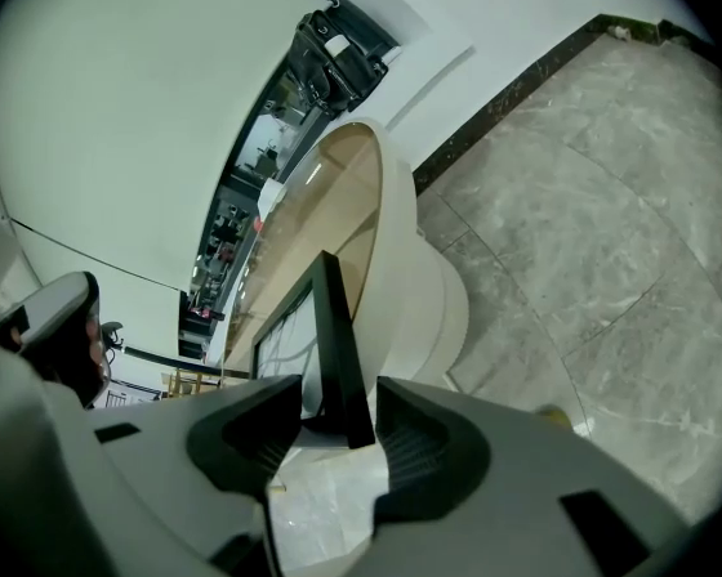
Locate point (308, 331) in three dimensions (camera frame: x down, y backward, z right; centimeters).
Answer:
(2.6, -11.4, -3.1)

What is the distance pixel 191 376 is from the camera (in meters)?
1.838

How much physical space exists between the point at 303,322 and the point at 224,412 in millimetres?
75

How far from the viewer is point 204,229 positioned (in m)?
0.817

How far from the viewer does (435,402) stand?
65 millimetres

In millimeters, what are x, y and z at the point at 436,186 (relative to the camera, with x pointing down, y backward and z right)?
(-384, -670, 290)

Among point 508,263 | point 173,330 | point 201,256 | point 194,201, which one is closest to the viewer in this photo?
point 508,263

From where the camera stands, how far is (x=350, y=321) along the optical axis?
10.5 centimetres

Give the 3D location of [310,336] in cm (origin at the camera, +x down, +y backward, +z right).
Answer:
(2.9, -11.2, -3.0)

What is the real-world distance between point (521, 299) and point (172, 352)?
3.141 m

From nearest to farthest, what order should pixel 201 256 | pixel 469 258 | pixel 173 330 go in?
pixel 469 258
pixel 201 256
pixel 173 330

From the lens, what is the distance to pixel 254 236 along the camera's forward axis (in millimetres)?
1033

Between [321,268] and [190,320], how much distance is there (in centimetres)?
236.1

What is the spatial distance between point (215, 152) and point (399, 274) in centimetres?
92.1

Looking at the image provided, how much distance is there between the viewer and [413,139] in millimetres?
541

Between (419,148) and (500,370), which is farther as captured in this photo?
(419,148)

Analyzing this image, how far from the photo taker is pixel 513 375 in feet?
1.206

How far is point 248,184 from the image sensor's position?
0.821 meters

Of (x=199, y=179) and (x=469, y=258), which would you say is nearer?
(x=469, y=258)

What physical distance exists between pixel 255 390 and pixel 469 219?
2.161ft

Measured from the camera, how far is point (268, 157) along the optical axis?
90.7cm

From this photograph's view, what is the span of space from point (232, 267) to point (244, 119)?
3.216 ft
